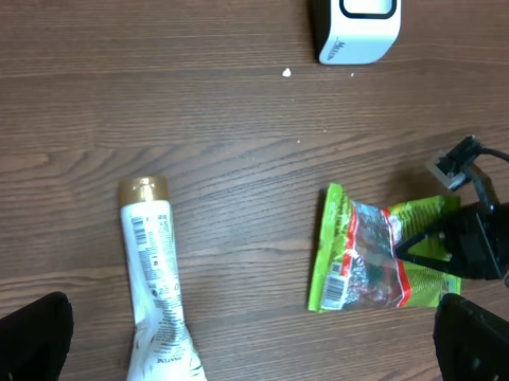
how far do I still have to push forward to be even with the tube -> approx. 0.136 m
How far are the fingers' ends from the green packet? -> approx. 0.317 m
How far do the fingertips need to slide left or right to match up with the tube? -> left 0.073 m
